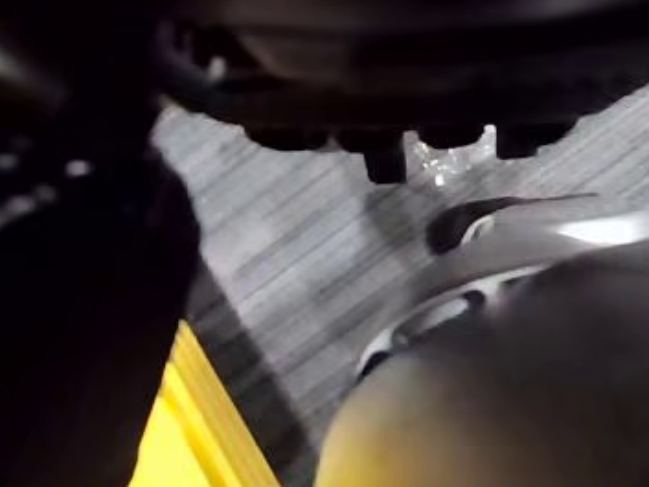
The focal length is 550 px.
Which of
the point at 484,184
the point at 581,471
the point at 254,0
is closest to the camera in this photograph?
the point at 254,0

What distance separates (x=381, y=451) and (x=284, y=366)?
0.534 m

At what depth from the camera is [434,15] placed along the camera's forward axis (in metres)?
0.047

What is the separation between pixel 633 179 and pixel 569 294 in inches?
19.23

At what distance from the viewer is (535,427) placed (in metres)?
0.110

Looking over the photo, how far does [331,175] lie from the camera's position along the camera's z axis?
0.649m

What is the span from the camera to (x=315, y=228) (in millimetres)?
658

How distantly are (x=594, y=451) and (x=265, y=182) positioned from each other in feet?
1.958

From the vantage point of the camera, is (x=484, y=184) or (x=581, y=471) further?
(x=484, y=184)

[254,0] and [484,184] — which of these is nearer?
[254,0]

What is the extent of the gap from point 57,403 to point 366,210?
0.591 metres

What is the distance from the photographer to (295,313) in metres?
0.669

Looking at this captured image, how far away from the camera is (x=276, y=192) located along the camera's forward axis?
2.192 ft

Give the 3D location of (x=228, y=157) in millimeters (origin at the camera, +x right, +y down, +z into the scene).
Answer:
(-115, -102, 683)

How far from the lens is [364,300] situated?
2.116 ft

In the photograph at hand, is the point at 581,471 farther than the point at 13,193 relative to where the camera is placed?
Yes

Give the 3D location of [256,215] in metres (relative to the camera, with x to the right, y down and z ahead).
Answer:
(-0.081, -0.031, 0.677)

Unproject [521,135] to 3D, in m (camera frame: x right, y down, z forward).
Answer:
(0.042, -0.023, 0.117)

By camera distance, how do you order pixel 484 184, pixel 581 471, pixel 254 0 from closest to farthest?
1. pixel 254 0
2. pixel 581 471
3. pixel 484 184

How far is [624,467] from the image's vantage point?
0.294 ft

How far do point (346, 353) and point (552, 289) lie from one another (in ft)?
1.643

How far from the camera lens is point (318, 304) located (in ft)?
2.167
